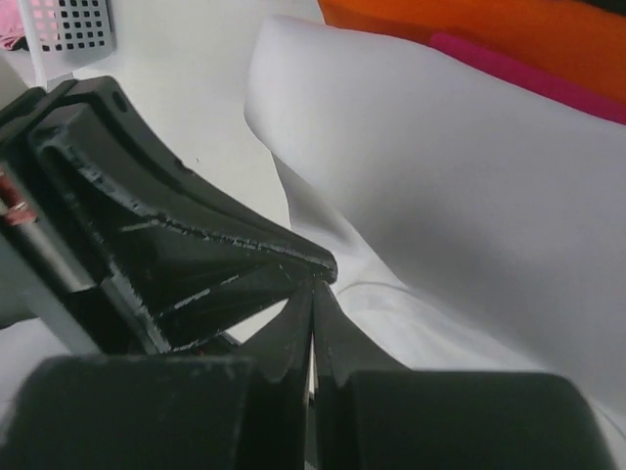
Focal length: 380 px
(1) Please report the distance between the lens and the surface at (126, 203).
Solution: roughly 11.4 centimeters
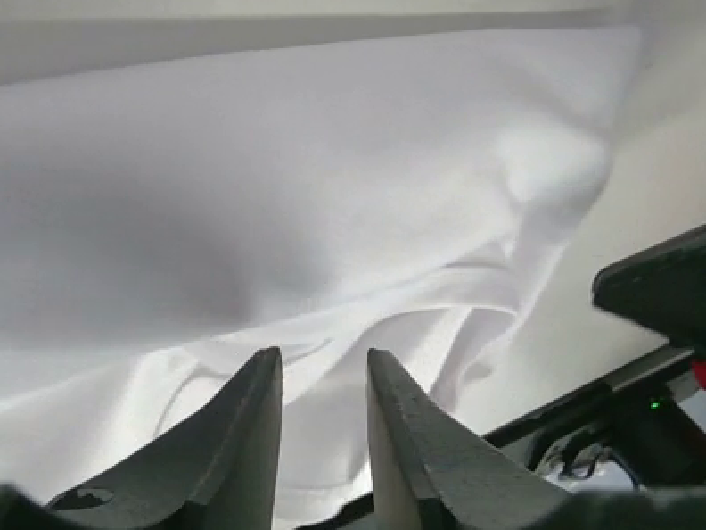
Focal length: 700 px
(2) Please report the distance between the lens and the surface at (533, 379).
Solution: roughly 41.8 centimeters
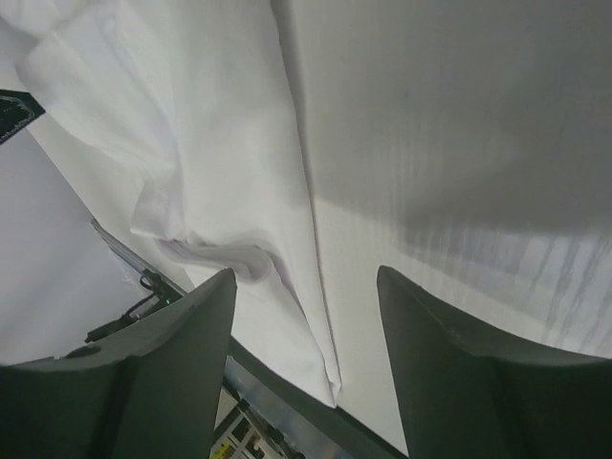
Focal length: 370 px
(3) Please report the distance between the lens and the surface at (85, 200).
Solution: roughly 62.9 centimeters
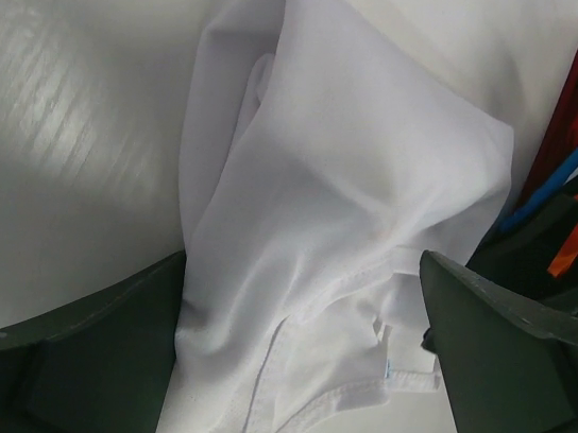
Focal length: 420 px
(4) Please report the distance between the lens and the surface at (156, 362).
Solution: roughly 11.7 centimeters
